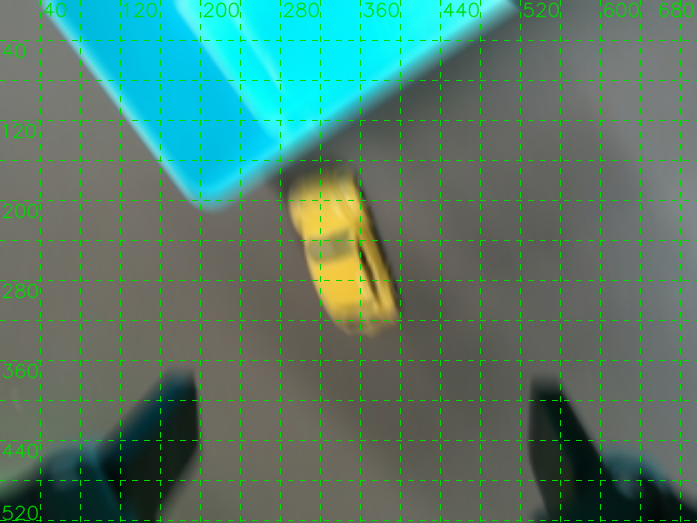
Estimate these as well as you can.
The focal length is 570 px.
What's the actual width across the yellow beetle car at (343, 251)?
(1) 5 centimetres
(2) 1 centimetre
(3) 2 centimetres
1
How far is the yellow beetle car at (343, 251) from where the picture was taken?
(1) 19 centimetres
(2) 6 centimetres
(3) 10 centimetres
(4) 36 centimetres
4
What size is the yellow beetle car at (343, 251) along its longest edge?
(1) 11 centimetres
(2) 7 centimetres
1
